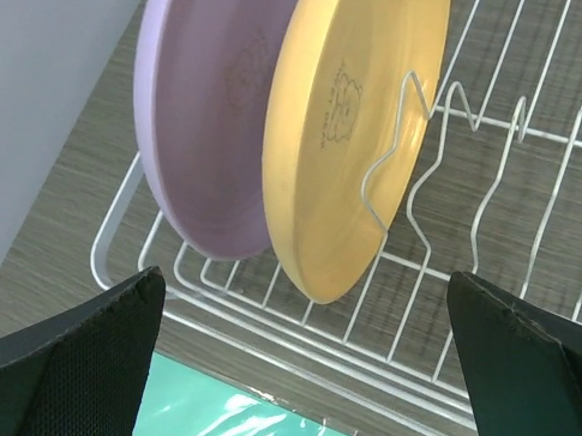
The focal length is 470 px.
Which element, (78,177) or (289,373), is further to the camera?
(78,177)

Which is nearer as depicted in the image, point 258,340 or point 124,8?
point 258,340

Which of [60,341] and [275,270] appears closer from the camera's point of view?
[60,341]

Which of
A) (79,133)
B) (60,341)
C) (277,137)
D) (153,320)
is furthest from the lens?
(79,133)

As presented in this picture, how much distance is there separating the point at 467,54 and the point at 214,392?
30.5 centimetres

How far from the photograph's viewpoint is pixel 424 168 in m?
0.330

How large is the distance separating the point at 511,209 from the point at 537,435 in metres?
0.243

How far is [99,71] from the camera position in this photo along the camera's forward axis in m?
0.458

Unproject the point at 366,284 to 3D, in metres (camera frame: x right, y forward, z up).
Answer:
(0.051, 0.317, -0.045)

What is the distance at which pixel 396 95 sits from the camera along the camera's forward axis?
0.907 feet

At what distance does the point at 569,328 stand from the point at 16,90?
0.432m

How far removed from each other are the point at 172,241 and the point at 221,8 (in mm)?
203

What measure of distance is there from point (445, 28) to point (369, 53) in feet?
0.243

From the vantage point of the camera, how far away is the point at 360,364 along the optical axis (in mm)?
306

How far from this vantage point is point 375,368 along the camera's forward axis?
0.303 metres

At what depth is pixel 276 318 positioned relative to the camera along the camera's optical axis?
0.331m

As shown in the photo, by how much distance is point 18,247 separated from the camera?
1.353ft

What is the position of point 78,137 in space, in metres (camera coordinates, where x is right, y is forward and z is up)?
(-0.186, 0.426, 0.071)

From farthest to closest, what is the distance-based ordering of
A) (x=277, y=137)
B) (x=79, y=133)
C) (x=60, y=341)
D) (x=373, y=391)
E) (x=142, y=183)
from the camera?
(x=79, y=133)
(x=142, y=183)
(x=373, y=391)
(x=277, y=137)
(x=60, y=341)

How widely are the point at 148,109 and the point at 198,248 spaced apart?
0.248 feet

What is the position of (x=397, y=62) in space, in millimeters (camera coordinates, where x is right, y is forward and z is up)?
(61, 267, 89)

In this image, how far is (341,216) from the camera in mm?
254

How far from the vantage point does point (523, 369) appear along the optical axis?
9.5cm
